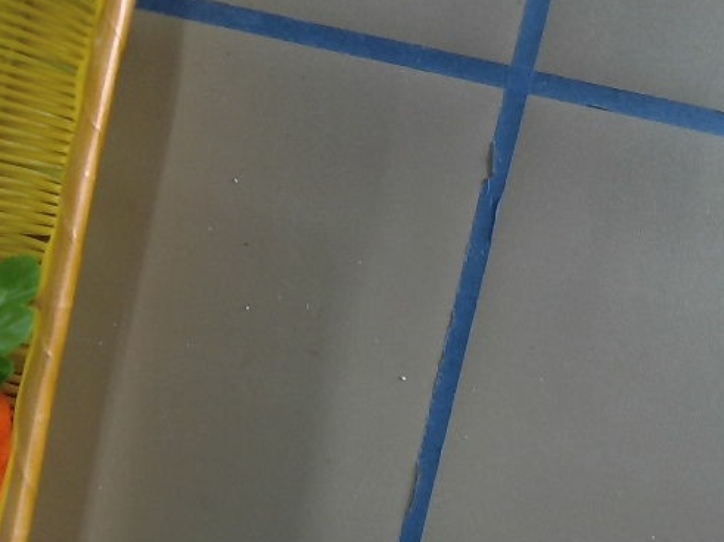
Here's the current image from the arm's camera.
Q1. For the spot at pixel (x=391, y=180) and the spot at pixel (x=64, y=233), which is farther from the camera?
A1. spot at pixel (x=391, y=180)

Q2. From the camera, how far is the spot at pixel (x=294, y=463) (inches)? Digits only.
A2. 12.5

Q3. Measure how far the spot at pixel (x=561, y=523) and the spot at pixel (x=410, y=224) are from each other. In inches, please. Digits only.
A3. 6.1

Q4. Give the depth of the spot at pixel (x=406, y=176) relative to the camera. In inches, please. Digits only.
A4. 11.9

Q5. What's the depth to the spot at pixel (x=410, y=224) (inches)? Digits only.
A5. 12.0

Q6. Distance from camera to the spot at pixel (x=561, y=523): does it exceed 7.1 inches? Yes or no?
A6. yes

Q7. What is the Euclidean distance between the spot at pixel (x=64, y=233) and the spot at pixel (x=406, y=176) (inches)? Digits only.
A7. 5.5

